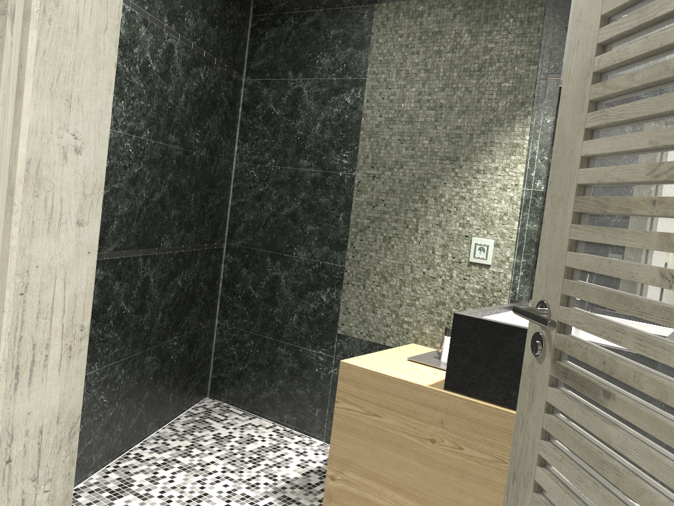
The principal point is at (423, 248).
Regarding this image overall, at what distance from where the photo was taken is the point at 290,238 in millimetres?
3642

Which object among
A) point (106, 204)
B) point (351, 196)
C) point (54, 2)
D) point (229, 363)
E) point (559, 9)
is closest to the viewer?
point (54, 2)

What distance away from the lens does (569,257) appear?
1.36 meters

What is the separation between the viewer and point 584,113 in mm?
1366

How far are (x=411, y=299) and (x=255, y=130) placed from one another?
1.63 metres

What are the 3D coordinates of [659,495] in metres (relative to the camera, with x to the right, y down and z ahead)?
(0.41, 0.43, 1.01)

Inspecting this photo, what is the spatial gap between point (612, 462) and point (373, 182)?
7.96 feet

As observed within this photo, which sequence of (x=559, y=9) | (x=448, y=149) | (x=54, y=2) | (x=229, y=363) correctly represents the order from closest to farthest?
(x=54, y=2) → (x=559, y=9) → (x=448, y=149) → (x=229, y=363)

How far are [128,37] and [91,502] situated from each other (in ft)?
6.75

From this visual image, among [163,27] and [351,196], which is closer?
[163,27]

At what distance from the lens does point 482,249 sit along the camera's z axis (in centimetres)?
297

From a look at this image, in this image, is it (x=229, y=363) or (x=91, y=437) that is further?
(x=229, y=363)

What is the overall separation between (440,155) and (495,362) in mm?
1287

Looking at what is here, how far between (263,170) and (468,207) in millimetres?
1516

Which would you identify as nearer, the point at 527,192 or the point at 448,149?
the point at 527,192

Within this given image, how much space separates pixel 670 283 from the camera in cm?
103

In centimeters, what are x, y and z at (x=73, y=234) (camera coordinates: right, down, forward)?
(-44, -2, 73)

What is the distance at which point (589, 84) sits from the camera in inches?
53.5

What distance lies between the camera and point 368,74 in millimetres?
3361

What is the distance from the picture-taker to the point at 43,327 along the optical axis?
0.70m

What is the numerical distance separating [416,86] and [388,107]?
0.21 meters

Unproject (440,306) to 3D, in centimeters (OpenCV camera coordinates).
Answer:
(9, 31, 309)

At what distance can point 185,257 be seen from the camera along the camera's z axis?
11.1ft
